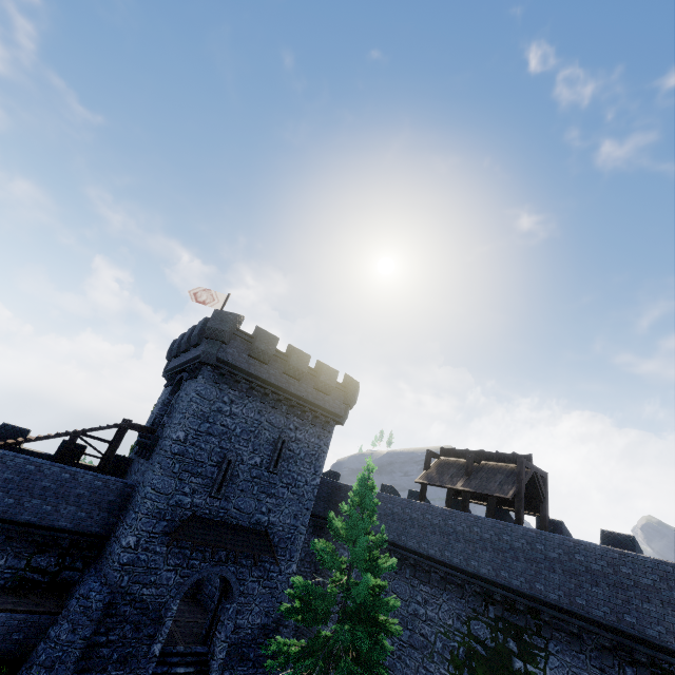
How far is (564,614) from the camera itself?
44.0 ft

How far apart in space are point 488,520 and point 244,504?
13.1 meters

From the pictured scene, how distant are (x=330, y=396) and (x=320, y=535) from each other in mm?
10433

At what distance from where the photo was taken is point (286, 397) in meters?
21.5

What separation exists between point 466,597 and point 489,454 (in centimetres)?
761

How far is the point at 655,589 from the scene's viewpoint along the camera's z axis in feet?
38.9

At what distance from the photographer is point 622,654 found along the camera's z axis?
12.1 metres

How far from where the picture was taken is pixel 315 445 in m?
22.6

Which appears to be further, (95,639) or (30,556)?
(30,556)

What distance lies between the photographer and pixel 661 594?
11703 millimetres

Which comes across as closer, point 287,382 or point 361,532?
point 361,532

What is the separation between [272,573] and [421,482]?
1012cm

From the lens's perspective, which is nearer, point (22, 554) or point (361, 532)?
point (361, 532)

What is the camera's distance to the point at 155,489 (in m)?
16.6

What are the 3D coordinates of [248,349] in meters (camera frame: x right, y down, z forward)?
(-5.38, 0.73, 20.39)

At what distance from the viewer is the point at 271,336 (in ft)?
68.6

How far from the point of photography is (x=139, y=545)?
15805 millimetres

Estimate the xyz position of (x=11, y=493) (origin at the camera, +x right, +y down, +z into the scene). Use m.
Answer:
(-15.19, 7.24, 15.70)

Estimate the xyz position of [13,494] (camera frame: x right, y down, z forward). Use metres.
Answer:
(-15.13, 7.31, 15.74)

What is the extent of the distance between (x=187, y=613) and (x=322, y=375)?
16.7 metres

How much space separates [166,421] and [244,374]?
546 cm

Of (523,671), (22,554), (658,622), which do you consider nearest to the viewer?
(658,622)

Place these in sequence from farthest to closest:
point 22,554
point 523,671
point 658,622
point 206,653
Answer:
point 206,653 > point 22,554 > point 523,671 > point 658,622
